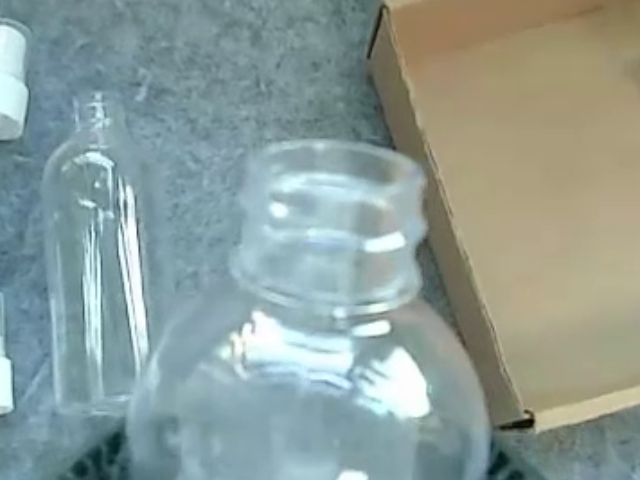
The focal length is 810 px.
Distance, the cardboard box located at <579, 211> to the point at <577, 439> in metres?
Close to 0.084m.
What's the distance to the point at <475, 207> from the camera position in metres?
0.307m from the camera.
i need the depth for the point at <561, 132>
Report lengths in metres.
0.317m or so.
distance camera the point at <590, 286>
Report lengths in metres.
Somewhere near 0.300m.
